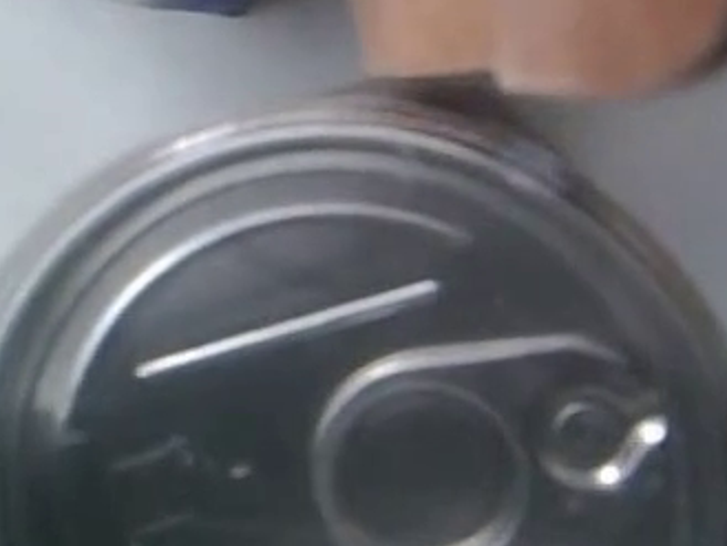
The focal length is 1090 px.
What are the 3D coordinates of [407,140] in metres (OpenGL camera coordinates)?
(0.004, 0.012, -0.094)

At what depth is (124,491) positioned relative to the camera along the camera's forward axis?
0.096m

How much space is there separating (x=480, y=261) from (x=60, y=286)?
0.037m

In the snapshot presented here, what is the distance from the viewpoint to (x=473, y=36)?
0.084 m

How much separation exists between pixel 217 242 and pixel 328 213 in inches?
0.39

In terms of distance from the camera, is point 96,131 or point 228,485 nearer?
point 228,485

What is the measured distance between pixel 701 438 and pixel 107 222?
0.178 ft

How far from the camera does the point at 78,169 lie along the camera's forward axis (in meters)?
0.213

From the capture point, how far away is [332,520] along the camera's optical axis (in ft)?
0.315

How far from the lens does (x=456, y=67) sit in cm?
8.7

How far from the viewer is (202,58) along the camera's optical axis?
20.8 centimetres

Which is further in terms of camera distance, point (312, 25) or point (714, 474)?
point (312, 25)

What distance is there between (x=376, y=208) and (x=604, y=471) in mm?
30

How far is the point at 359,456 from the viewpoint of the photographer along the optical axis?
0.095 metres

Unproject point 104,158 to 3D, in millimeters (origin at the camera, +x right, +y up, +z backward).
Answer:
(-51, 23, -213)

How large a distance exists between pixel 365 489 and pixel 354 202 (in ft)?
0.081

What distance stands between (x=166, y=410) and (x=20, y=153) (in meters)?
0.134

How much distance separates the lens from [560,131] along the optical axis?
0.676ft

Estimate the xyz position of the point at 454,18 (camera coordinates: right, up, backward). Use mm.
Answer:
(7, 20, -85)

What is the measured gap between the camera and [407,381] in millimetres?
95
